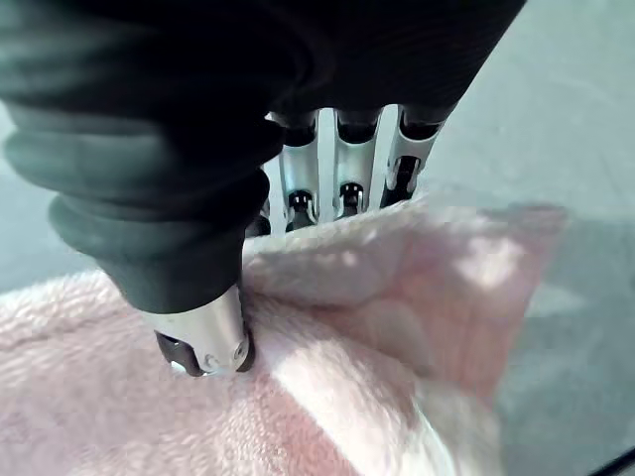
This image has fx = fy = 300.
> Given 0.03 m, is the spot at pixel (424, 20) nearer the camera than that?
Nope
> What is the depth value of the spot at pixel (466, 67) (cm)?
7.0 cm
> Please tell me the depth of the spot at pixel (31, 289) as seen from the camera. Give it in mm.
113 mm
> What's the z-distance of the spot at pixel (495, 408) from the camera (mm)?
193 mm
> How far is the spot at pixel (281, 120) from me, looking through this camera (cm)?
10.0 cm
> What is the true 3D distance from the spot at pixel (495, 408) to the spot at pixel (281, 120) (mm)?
215 mm
